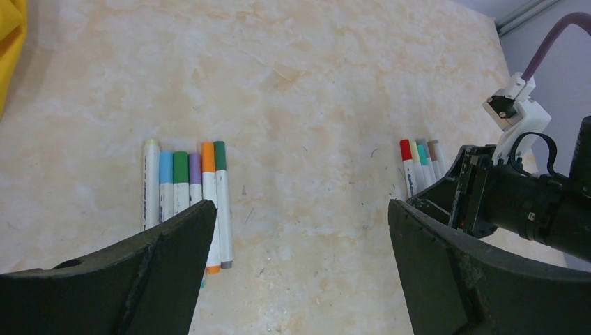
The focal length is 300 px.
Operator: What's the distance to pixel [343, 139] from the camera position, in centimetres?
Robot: 38.5 centimetres
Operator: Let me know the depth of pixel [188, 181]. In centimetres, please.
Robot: 27.8 centimetres
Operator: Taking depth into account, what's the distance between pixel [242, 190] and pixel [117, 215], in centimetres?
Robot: 11.2 centimetres
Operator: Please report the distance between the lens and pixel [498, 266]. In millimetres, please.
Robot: 70 millimetres
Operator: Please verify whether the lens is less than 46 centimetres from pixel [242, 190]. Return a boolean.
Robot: true
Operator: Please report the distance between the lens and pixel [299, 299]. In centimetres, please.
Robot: 30.5 centimetres
